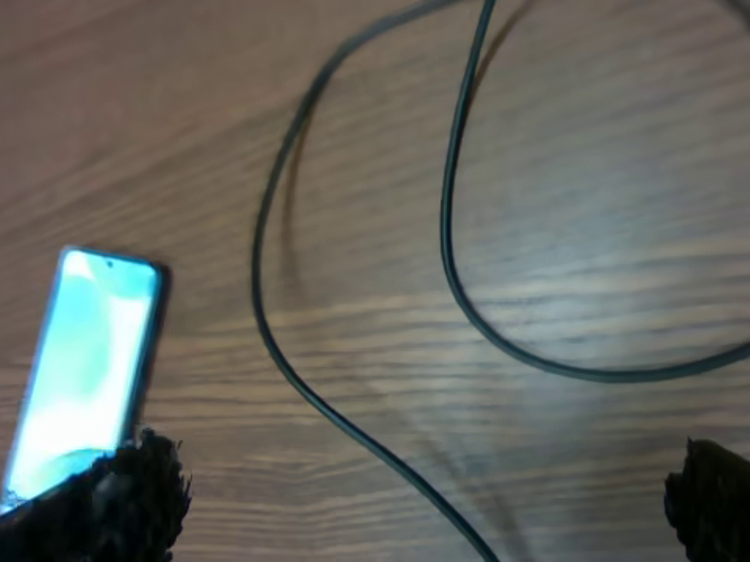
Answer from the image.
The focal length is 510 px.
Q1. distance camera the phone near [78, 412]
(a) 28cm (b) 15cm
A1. a

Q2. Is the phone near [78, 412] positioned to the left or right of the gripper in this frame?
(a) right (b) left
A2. b

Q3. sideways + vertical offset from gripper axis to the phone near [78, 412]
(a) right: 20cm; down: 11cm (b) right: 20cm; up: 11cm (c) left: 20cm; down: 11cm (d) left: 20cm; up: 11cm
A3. c

